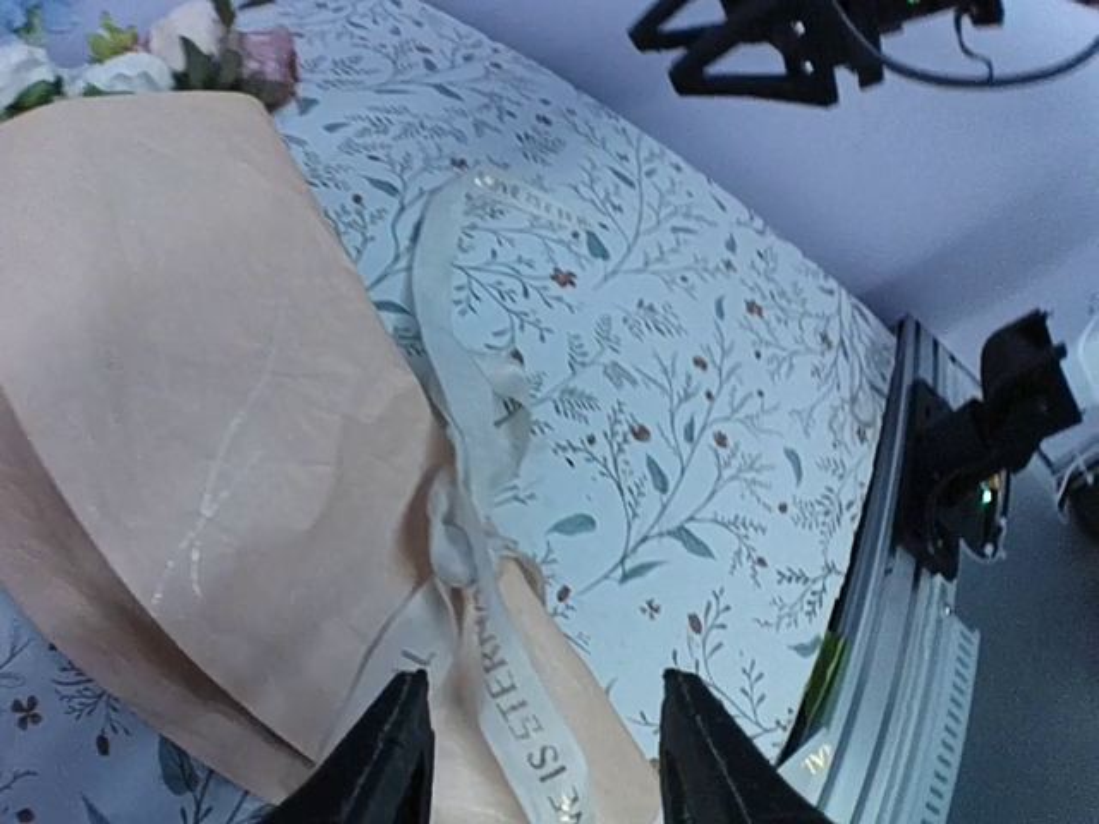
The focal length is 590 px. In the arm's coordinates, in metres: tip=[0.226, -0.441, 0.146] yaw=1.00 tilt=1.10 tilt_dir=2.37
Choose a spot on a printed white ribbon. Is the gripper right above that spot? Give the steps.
Printed white ribbon: at (478, 390)
Going straight down, the gripper lands at: (443, 726)
Offset right in the image ≈ 0.012 m
Offset up in the image ≈ 0.160 m
Image right, in the arm's axes = (cos(yaw), sin(yaw)) = (cos(1.00), sin(1.00)) = (0.540, 0.841)
Image up, in the arm's axes = (-sin(yaw), cos(yaw)) = (-0.841, 0.540)
Move = offset right * image right + offset up * image up = 0.012 * (0.540, 0.841) + 0.160 * (-0.841, 0.540) = (-0.128, 0.096) m
Goal = tip + move = (0.226, -0.441) + (-0.128, 0.096) = (0.098, -0.345) m
Length of the move = sqrt((-0.128)^2 + 0.096^2) = 0.160 m
Lined up (within 0.02 m)? 0.160 >= 0.02, so no
